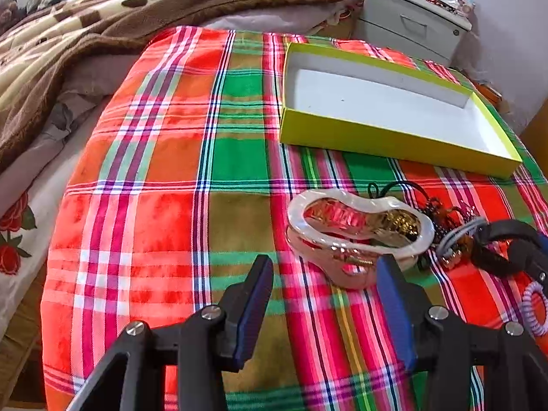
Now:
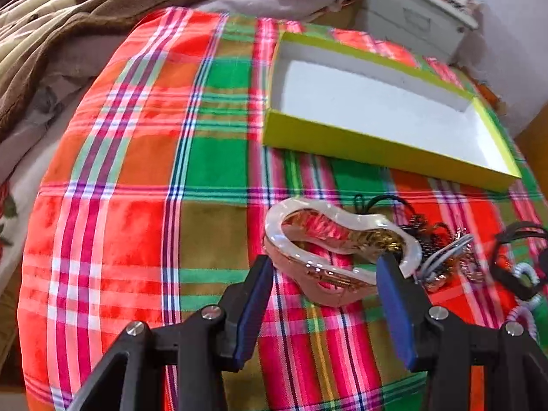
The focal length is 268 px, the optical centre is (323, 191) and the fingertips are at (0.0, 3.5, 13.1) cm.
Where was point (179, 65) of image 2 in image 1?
[196, 77]
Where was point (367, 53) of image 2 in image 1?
[369, 58]
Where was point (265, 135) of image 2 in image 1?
[282, 133]
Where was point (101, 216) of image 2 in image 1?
[130, 209]
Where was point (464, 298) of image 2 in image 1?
[478, 275]
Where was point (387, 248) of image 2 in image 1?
[401, 229]
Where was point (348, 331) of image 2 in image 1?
[372, 306]
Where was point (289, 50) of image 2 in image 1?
[297, 59]
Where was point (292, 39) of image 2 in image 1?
[298, 49]
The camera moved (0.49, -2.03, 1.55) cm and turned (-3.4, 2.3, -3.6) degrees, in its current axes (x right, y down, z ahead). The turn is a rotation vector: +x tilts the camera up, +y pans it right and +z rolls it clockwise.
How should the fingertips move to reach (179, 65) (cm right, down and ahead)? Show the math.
Match in image 1: (196, 77)
Lens distortion: too large to triangulate
Depth ≈ 22.1 cm
Right of the camera ≈ -14.6 cm
Down from the camera ≈ -12.9 cm
From the fingertips = (right, down, depth) - fingertips = (-14.6, -12.9, 22.1) - (0.0, 3.5, 13.1) = (-14.6, -16.4, 9.0) cm
Between the fingers? no
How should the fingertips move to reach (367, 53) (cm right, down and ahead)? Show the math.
Match in image 1: (369, 58)
Lens distortion: large, but it has little effect on this depth
With the camera's turn undone = (369, 58) rotated by (3.4, -2.3, 3.6) degrees = (368, 42)
Parallax in y = 42 - 53 = -11 px
Pixels from centre = 42 - 191 = -149 px
Depth = (focal length × move down - pixels from centre × move ahead) / parallax = (268 × (-2.03) - (-149) × 1.55) / (-11) = (-544.04 - (-230.95)) / (-11) = -313.09 / (-11) = 28.5 cm
Right of the camera ≈ 5.3 cm
Down from the camera ≈ -16.4 cm
From the fingertips = (right, down, depth) - fingertips = (5.3, -16.4, 28.5) - (0.0, 3.5, 13.1) = (5.3, -19.9, 15.4) cm
Between the fingers? no
